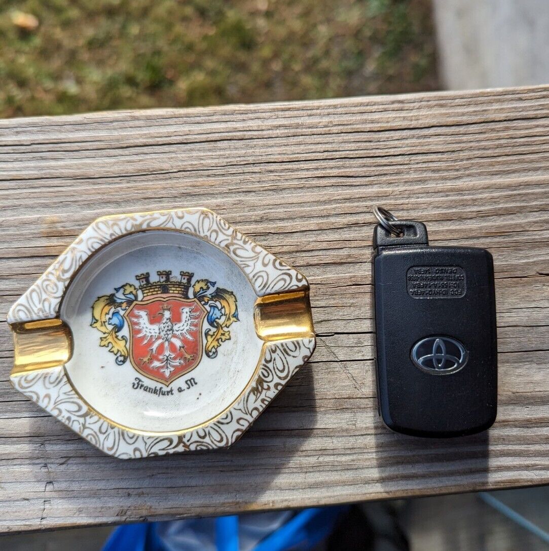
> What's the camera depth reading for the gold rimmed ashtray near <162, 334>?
The distance between the camera and the gold rimmed ashtray near <162, 334> comes out to 0.254 m.
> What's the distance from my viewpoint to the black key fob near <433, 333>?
The depth of the black key fob near <433, 333> is 0.248 m.
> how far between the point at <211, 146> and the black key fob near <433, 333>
The real-world distance between the point at <211, 146> and the black key fob near <433, 333> is approximately 0.107 m.
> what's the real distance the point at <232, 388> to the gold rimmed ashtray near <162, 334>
Taking depth into account, the point at <232, 388> and the gold rimmed ashtray near <162, 334> are 0.031 m apart.
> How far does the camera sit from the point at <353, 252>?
Relative to the camera, the point at <353, 252> sits at a depth of 0.270 m.
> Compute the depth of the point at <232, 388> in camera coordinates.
In this image, the depth of the point at <232, 388> is roughly 0.251 m.
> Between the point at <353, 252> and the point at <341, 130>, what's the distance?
distance from the point at <353, 252> to the point at <341, 130> is roughly 0.047 m
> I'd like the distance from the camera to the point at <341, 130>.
The distance between the camera and the point at <341, 130> comes out to 0.276 m.
